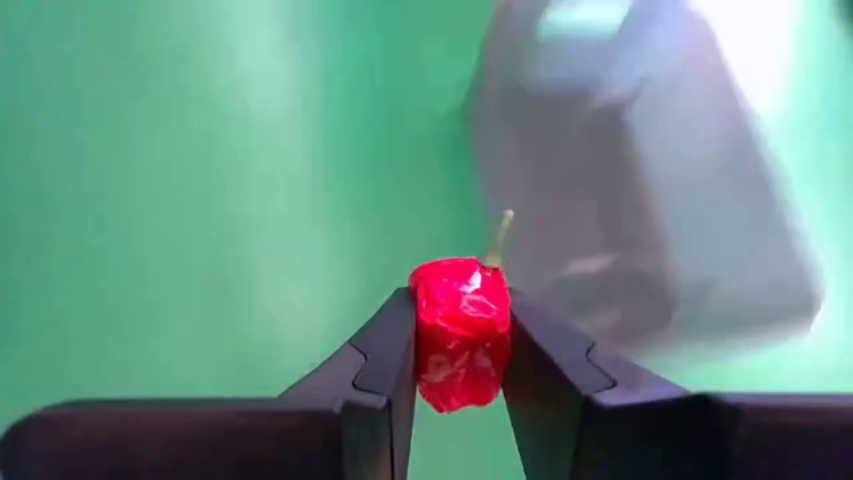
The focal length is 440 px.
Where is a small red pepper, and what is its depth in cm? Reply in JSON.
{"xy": [460, 288], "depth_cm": 9.0}
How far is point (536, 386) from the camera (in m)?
0.076
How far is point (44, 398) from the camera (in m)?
0.205
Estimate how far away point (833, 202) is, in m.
0.335
